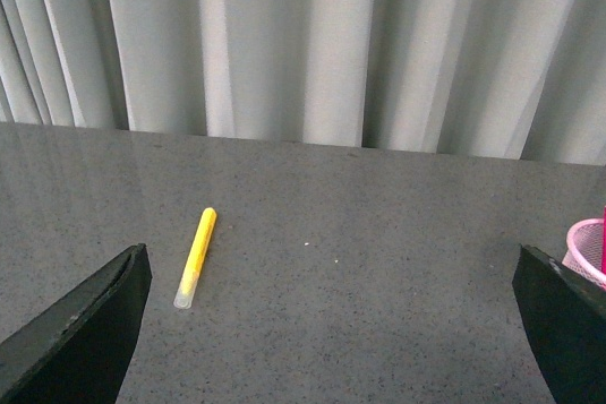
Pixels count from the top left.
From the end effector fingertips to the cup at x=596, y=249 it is 39 centimetres.
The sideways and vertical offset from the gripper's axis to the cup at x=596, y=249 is 26 centimetres to the right and 19 centimetres down.
